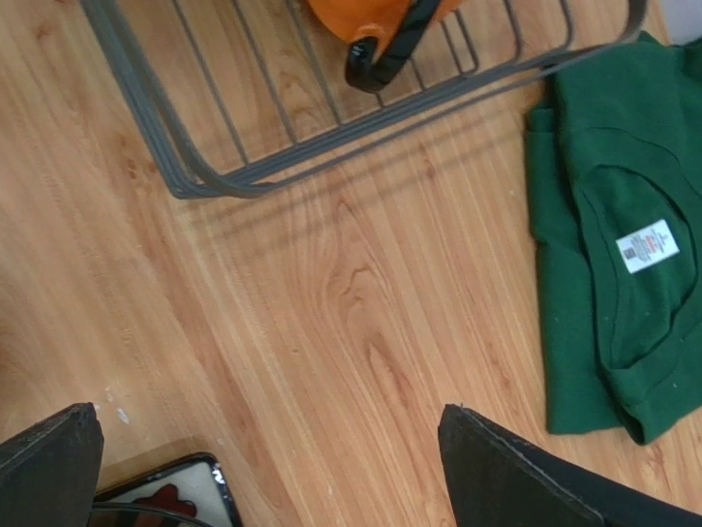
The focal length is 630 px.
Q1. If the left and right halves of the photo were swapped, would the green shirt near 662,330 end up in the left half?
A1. Yes.

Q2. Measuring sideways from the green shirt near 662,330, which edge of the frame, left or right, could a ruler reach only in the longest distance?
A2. Left.

